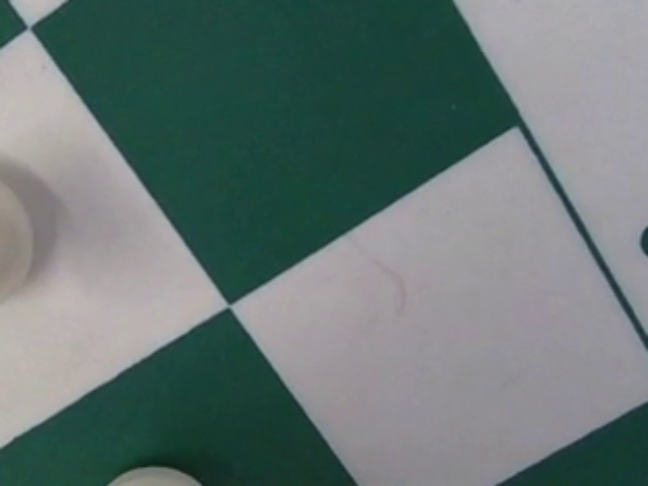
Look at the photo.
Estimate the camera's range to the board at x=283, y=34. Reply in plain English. Approximately 0.093 meters.
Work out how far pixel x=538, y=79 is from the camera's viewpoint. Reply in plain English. Depth: 0.098 meters.
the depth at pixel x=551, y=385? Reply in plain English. Roughly 0.108 meters.
